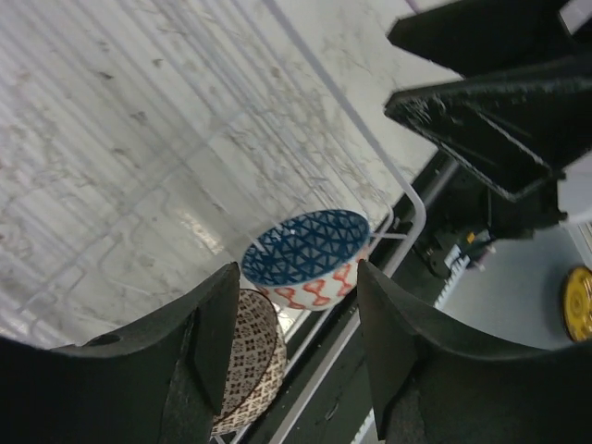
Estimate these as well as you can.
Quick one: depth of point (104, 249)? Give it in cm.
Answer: about 31.2 centimetres
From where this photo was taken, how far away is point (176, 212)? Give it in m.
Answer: about 0.345 metres
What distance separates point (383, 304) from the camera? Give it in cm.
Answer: about 9.8 centimetres
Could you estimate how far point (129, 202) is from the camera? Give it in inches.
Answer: about 12.8 inches
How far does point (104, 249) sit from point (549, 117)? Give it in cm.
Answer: about 32.7 centimetres
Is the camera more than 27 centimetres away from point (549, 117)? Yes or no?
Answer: no
